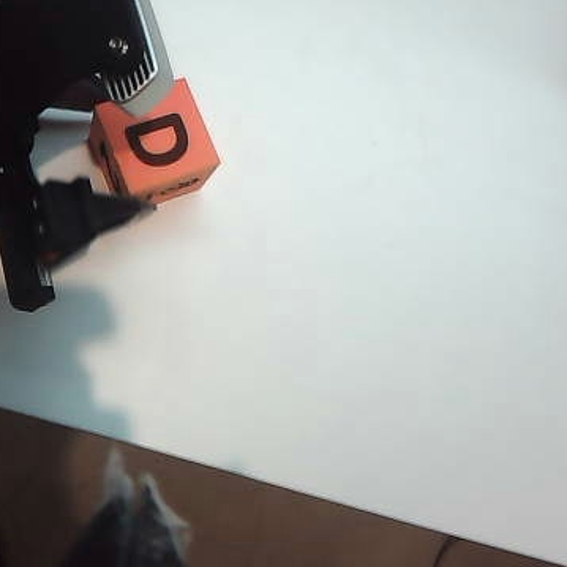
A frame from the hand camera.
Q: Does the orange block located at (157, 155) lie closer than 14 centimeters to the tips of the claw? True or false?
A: false
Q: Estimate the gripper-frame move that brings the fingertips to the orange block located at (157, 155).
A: left by 1.9 centimeters; down by 8.0 centimeters; forward by 26.8 centimeters
